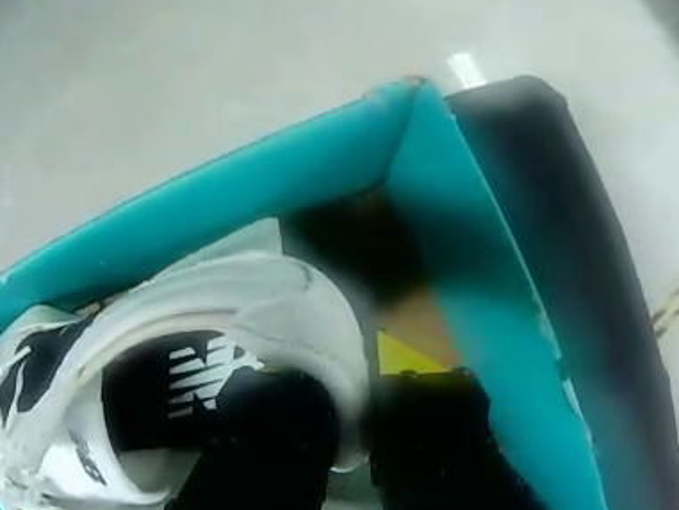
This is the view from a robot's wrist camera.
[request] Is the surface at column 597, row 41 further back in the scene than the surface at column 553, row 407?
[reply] Yes.
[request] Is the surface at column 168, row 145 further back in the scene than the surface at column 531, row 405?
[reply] Yes.
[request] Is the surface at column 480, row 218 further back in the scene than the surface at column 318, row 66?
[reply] No.
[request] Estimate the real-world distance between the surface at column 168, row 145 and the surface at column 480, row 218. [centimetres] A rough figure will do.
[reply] 116
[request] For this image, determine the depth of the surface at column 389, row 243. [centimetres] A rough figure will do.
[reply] 27
